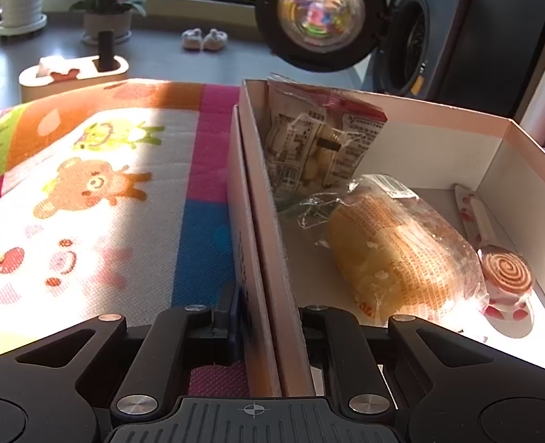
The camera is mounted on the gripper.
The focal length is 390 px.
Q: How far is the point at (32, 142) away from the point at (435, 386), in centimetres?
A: It's about 35.9 cm.
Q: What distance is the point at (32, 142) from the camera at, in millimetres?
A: Roughly 305 mm from the viewpoint.
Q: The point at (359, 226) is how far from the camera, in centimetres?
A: Roughly 16.9 cm from the viewpoint.
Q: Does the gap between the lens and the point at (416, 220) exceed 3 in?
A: Yes.
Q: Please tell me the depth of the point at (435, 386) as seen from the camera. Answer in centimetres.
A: Estimated at 6.5 cm.
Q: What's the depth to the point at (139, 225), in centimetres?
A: I'd say 19.6 cm.
